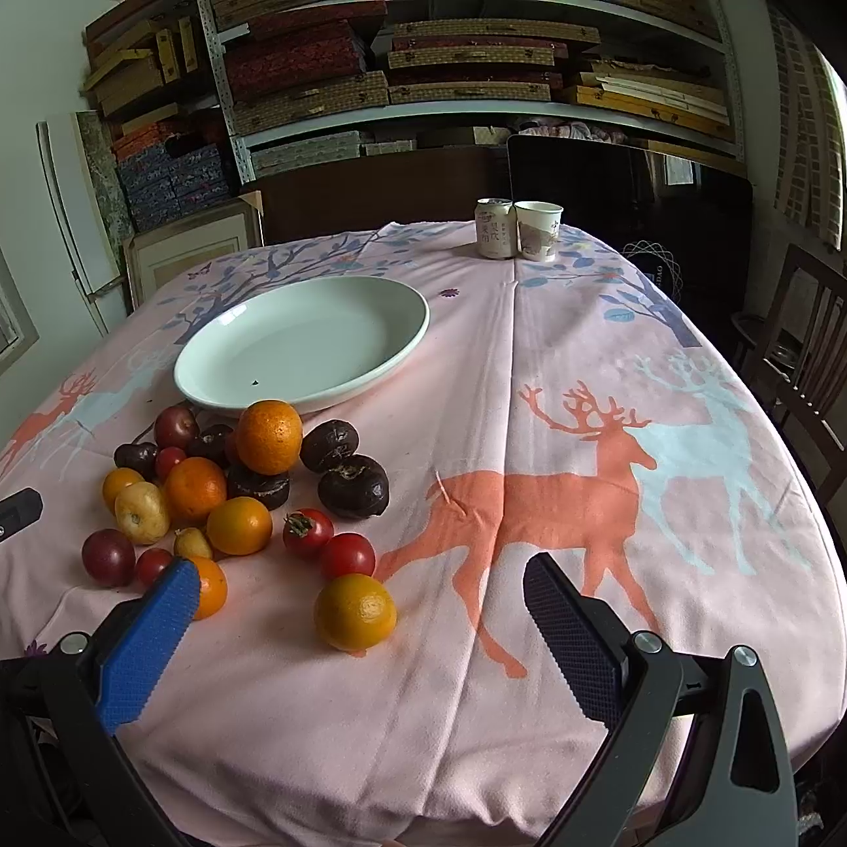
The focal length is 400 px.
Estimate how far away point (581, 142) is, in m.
0.837
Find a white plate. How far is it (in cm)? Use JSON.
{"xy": [308, 343], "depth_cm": 41.1}
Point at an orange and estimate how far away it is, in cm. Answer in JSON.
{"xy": [268, 434], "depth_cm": 23.2}
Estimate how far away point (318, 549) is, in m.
0.211
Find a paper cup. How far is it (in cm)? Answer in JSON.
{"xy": [537, 216], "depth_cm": 46.7}
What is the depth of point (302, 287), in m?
0.471
